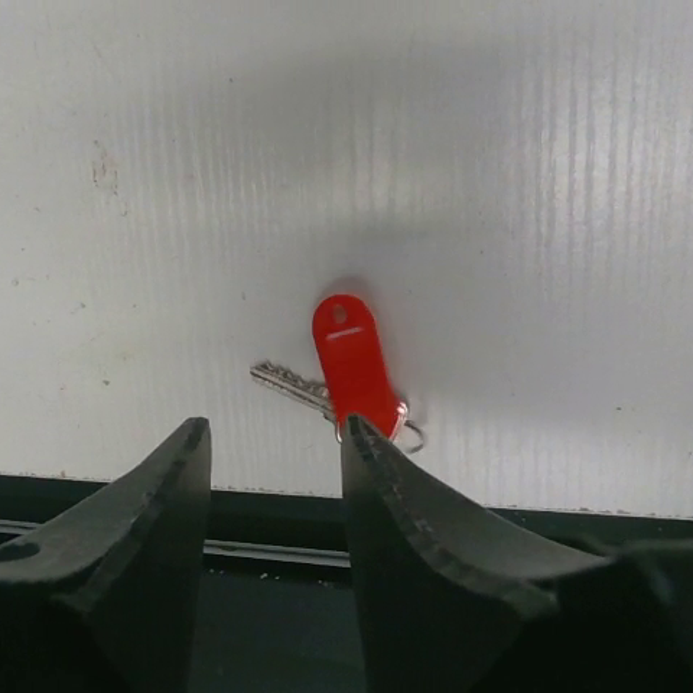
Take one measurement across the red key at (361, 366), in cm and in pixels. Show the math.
Actual size ≈ 1.9 cm
Endpoints: (325, 377), (383, 361)
Size in pixels = √((383 − 325)² + (377 − 361)²) = 60 px
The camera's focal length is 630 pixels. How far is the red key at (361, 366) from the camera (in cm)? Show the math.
Distance from the camera = focal length × actual size ÷ size in pixels = 630 × 1.9 ÷ 60 = 19.9 cm
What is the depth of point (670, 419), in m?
0.181
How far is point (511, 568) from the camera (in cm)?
6.2
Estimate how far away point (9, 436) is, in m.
0.249
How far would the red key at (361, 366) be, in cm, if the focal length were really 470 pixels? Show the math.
Distance from the camera = focal length × actual size ÷ size in pixels = 470 × 1.9 ÷ 60 = 14.9 cm
